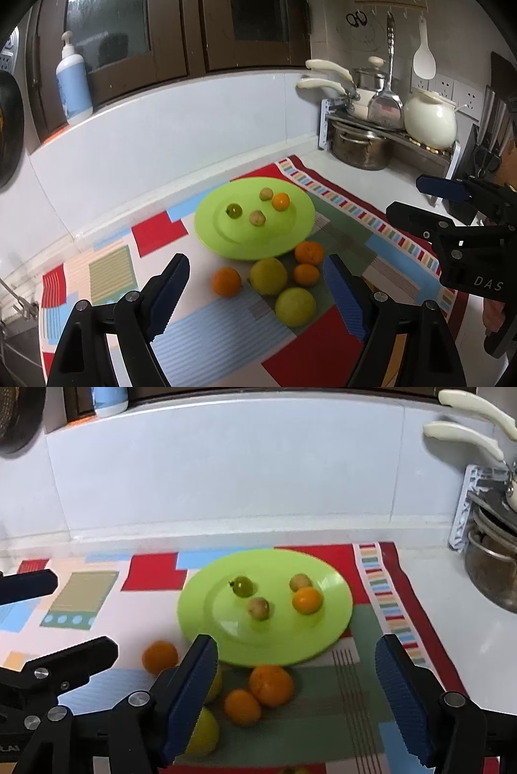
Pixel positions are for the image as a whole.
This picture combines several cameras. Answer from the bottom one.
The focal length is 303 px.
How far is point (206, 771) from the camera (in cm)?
20.5
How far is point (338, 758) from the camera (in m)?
0.221
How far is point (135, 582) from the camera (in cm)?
42.4
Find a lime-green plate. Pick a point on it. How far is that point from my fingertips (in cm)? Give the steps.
Where the fingertips would meet: pixel (299, 639), depth ≈ 12.9 cm
Lime-green plate: pixel (272, 642), depth ≈ 33.3 cm
Ahead = object depth - fingertip depth = 33.3 - 12.9 = 20.4 cm
Right of the fingertips ≈ -2.8 cm
Down from the fingertips ≈ 6.1 cm
Distance = √(ahead² + right² + down²) = √(20.4² + (-2.8)² + 6.1²) = 21.5 cm
